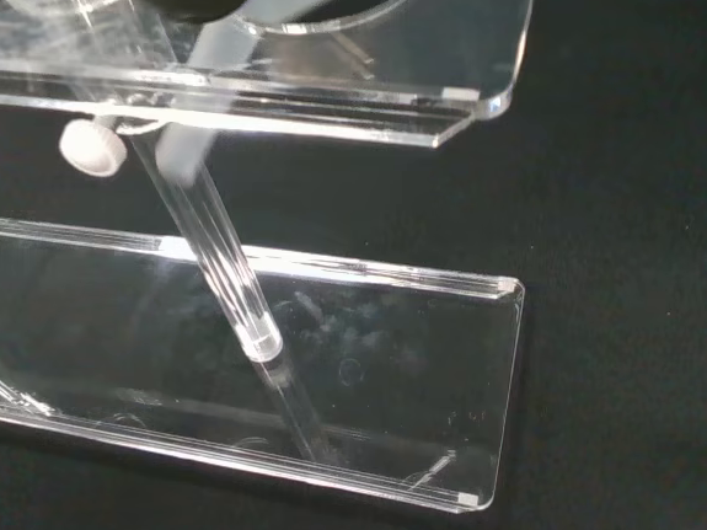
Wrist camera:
depth at the base plate at (376, 381): 11.6 in.
range to the stem at (215, 240): 9.6 in.
direct distance the stem at (215, 240)–the base plate at (376, 381): 3.6 in.
depth of the spot at pixel (26, 508): 11.3 in.
Euclidean distance the spot at pixel (630, 145) to the spot at pixel (26, 508): 11.7 in.
